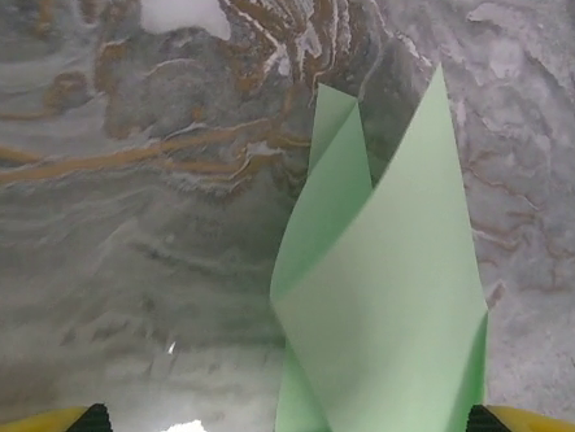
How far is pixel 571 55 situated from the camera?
8.95 inches

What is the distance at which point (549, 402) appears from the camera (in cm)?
22.5

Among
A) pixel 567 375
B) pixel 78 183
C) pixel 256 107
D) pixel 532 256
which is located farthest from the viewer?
pixel 567 375

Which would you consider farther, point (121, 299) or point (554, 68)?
point (554, 68)

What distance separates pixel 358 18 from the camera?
5.72 inches

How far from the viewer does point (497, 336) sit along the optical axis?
19.5 cm

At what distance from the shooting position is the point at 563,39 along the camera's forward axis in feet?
0.730

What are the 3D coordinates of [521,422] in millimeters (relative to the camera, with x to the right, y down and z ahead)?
(37, 33, 79)

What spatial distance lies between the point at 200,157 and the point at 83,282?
0.121 feet

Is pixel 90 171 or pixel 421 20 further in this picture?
pixel 421 20

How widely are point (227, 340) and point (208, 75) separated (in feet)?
0.202

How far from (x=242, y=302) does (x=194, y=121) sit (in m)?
0.044

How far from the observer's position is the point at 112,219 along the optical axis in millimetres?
103

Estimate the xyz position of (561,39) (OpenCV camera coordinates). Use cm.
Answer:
(11.7, -7.5, 22.1)

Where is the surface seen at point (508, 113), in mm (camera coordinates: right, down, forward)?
(84, -39, 196)

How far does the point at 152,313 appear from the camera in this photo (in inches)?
4.27

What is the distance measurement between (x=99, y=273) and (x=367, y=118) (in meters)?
0.086

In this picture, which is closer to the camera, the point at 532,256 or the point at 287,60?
the point at 287,60

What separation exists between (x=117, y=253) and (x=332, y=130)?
0.067 meters

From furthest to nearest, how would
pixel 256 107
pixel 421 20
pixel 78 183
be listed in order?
1. pixel 421 20
2. pixel 256 107
3. pixel 78 183

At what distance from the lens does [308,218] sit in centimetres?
13.5

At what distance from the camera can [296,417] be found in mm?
134

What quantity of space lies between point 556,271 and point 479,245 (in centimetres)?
6.4
